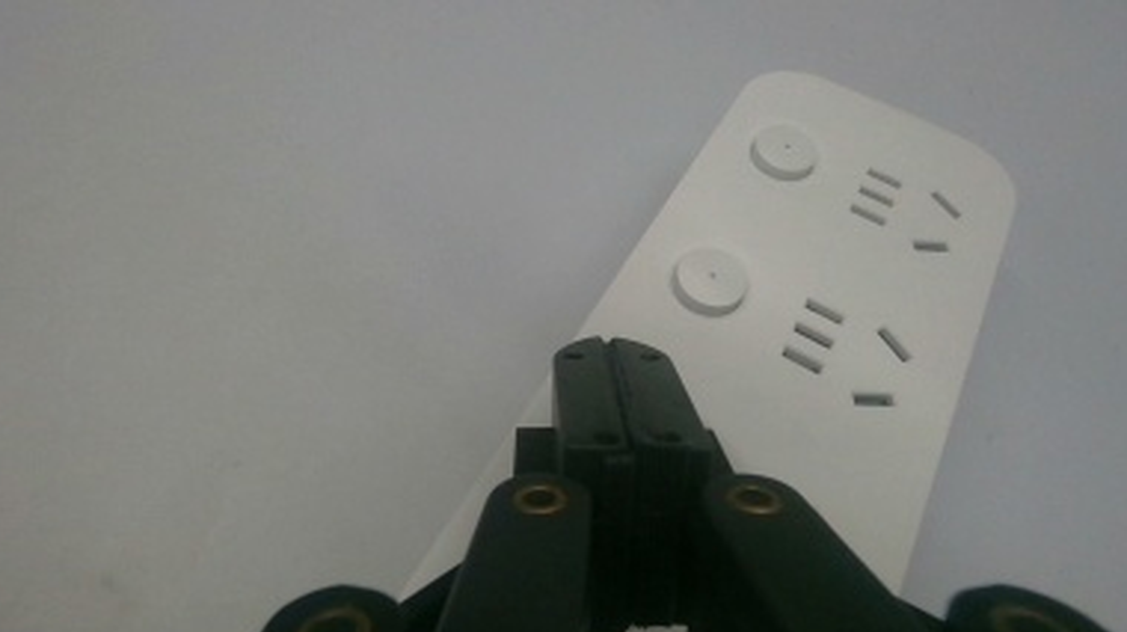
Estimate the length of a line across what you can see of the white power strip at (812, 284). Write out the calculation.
Physical size ~ 6.8 cm
Endpoints: (675, 190), (959, 384)
Apparent size = sqrt((959 - 675)**2 + (384 - 190)**2) = 344 px
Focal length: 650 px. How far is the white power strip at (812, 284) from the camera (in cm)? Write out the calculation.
Depth = focal length * physical size / apparent size = 650 * 6.8 / 344 = 12.8 cm
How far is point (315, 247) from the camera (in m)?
0.162
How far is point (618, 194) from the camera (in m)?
0.179
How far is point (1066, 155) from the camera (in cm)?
20.3
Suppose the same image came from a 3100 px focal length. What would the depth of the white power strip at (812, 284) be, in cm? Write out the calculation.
Depth = focal length * physical size / apparent size = 3100 * 6.8 / 344 = 61.3 cm
